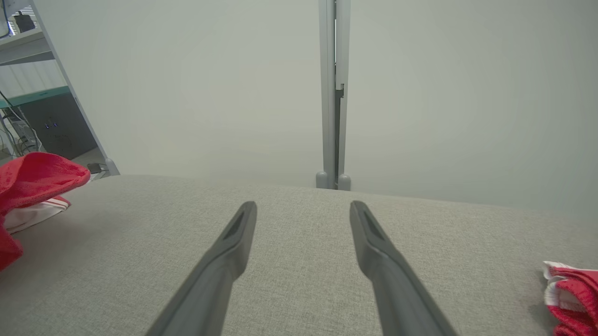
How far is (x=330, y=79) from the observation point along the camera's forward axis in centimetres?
60.5

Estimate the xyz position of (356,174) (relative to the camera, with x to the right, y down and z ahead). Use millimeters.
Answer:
(179, -38, 714)

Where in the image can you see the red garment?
(32, 179)

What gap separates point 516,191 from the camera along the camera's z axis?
58.6 cm

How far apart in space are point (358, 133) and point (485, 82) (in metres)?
0.300

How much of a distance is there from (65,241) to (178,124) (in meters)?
0.582

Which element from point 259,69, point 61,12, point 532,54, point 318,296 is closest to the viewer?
point 318,296

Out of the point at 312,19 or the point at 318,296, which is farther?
the point at 312,19

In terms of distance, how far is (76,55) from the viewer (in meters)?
0.787

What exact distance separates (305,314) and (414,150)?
55.5 cm

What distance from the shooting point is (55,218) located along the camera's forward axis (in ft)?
1.296

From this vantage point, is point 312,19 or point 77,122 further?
point 77,122

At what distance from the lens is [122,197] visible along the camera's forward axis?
0.448 m

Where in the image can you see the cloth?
(572,296)

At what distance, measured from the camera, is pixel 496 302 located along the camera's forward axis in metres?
0.210

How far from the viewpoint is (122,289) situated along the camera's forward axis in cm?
25.1

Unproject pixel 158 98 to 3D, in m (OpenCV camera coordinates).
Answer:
(-0.485, -0.306, 0.788)

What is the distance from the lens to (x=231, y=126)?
2.499 feet

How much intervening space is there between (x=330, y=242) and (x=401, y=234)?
96 mm
